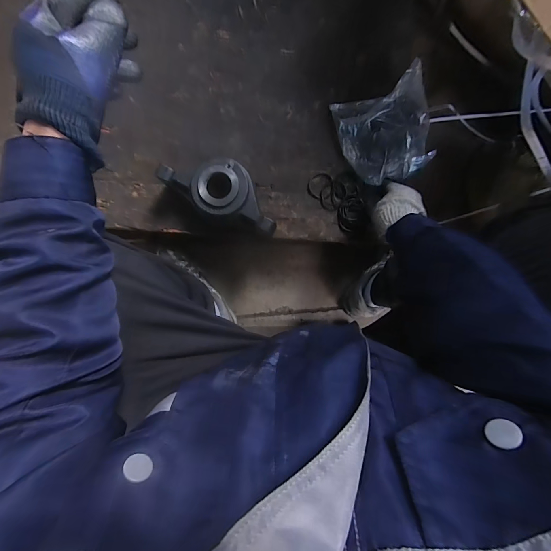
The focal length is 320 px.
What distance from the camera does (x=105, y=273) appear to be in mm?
274

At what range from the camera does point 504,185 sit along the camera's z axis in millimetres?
708

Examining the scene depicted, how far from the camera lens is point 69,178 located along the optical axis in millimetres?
257

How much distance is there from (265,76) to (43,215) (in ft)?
1.884

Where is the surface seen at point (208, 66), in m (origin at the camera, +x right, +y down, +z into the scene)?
(-0.138, -0.426, 0.656)

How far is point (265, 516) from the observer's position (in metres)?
0.150

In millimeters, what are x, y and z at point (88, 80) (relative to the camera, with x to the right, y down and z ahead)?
(-150, -157, 257)

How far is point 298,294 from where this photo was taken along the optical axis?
2.555ft

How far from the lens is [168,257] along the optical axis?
0.726 meters

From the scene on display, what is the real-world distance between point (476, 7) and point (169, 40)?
0.657 meters

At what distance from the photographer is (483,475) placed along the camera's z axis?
0.496 ft

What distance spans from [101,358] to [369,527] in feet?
0.763

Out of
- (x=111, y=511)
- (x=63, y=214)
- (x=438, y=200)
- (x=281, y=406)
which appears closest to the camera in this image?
(x=111, y=511)

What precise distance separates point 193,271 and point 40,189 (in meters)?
0.480

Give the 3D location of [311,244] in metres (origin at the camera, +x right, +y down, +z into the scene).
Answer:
(0.086, -0.074, 0.758)

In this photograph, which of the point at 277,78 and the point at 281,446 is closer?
the point at 281,446

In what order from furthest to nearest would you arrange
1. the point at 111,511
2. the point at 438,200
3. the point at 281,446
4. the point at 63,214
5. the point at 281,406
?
the point at 438,200, the point at 63,214, the point at 281,406, the point at 281,446, the point at 111,511

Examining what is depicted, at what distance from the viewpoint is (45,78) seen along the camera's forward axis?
0.245 meters

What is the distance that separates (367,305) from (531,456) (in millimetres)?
558

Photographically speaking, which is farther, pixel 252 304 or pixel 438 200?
pixel 438 200

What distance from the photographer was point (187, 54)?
654 mm

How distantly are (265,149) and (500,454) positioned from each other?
0.620 meters
